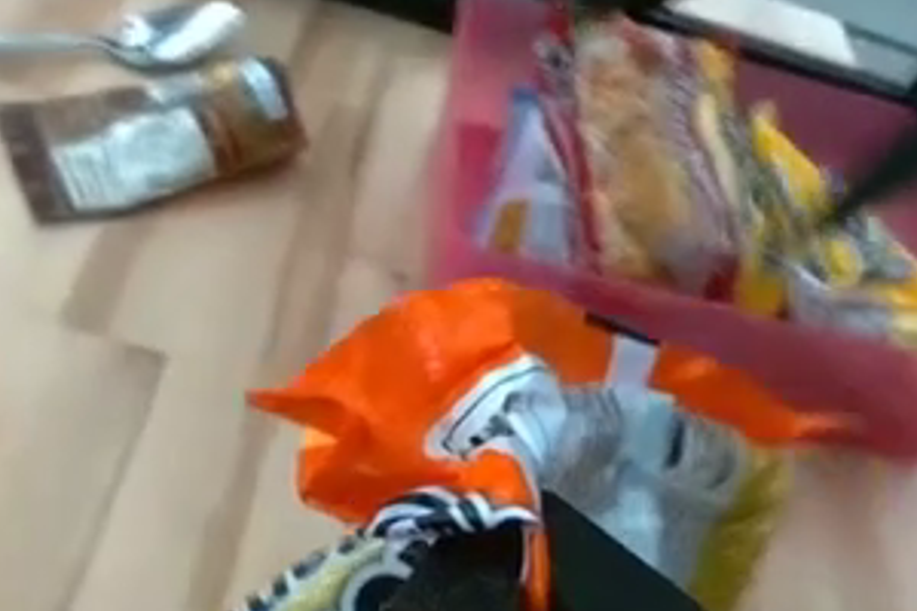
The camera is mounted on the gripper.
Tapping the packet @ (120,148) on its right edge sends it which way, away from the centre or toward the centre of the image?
away from the centre
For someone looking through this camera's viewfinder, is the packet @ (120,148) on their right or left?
left
